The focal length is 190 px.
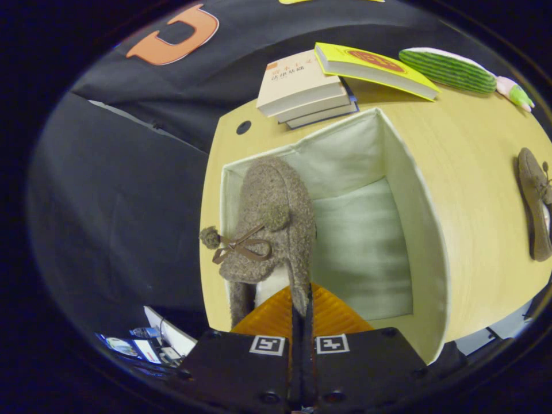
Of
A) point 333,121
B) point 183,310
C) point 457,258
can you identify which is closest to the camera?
point 457,258

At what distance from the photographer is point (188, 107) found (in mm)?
560

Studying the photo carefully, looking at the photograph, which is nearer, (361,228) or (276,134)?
(361,228)

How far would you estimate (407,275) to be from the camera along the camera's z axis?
0.688ft

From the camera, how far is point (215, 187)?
19.68 inches

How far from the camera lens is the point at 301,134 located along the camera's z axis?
39.0 centimetres

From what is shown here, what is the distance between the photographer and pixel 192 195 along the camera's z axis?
2.953 feet

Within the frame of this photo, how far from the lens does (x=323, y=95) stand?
0.276 metres

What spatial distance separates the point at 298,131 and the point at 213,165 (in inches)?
11.27

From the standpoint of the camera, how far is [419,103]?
262 millimetres

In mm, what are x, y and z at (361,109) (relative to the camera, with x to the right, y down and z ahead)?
(180, -254, 337)

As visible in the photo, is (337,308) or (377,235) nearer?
(337,308)

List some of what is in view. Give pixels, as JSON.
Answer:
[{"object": "green ribbed plush toy", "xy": [450, 69]}, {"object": "open storage box", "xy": [420, 230]}, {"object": "yellow book", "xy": [374, 69]}]

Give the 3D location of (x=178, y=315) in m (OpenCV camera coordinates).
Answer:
(-0.566, 0.662, 0.764)

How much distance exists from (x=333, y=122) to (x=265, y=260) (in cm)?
35.9

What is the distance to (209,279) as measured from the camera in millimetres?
425

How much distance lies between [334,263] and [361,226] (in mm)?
80
